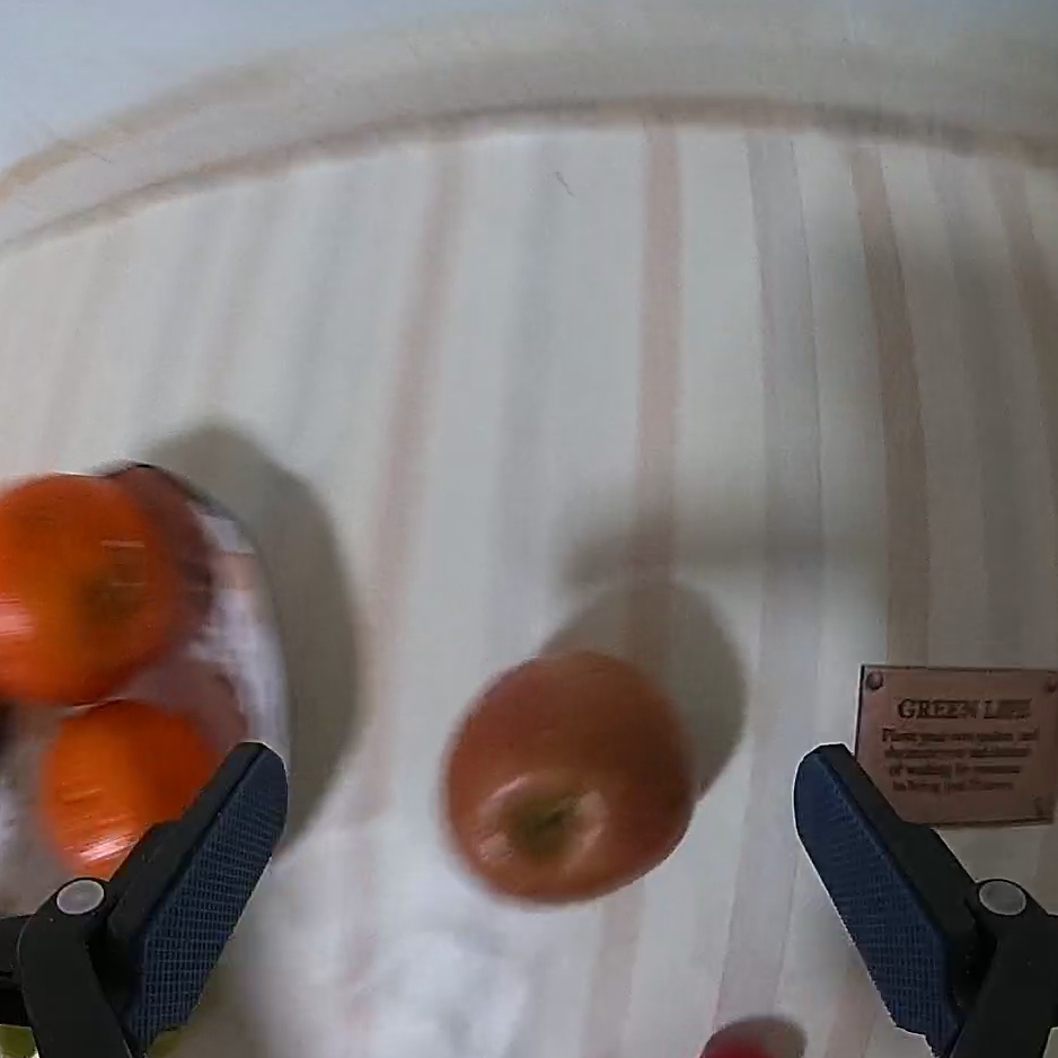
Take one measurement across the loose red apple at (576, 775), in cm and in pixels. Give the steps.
True size ≈ 5.7 cm
Edge pixels: (443, 802), (689, 753)
Apparent size = √((689 − 443)² + (802 − 753)²) = 251 px
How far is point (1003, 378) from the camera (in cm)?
19.2
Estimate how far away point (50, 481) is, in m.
0.177
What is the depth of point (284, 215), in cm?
25.6
